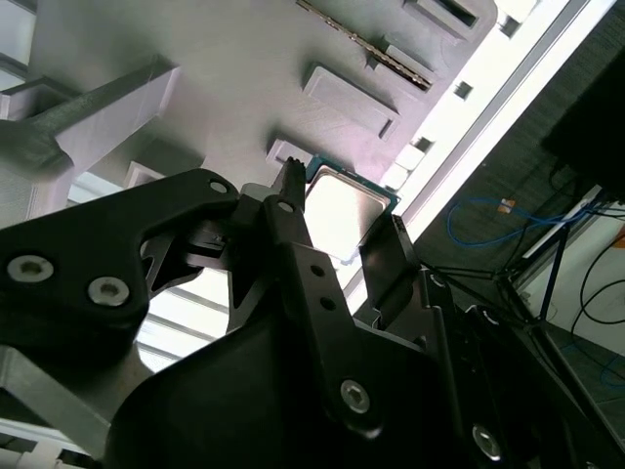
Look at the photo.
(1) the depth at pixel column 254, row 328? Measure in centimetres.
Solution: about 7.6 centimetres
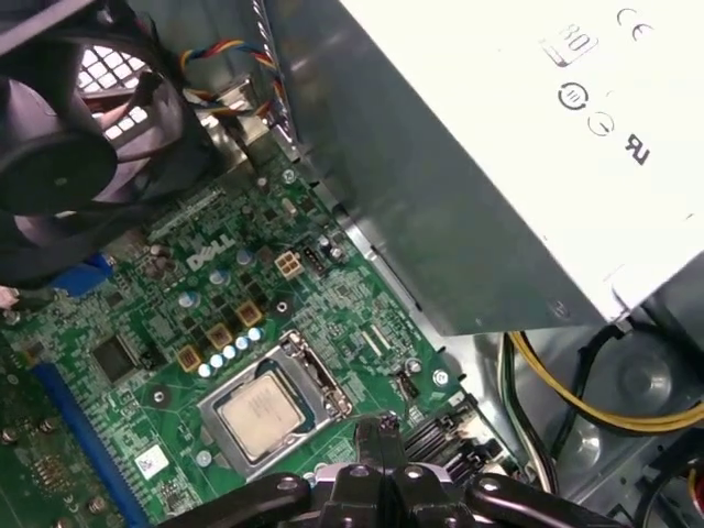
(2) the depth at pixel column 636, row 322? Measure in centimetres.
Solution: about 23.6 centimetres
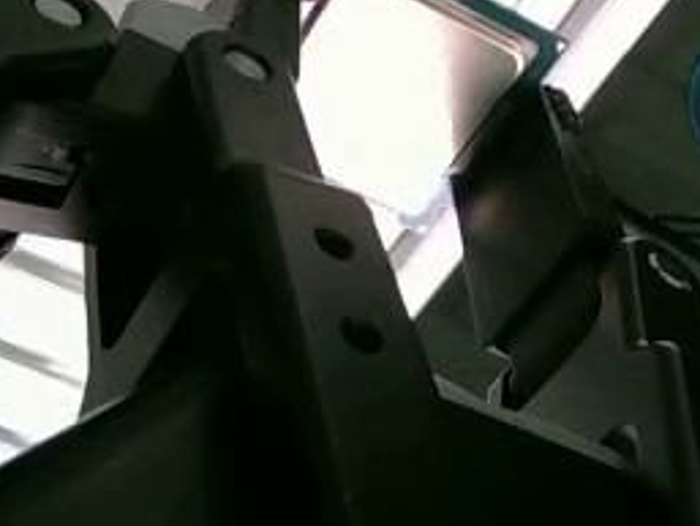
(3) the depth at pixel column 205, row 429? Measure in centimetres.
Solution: about 7.7 centimetres
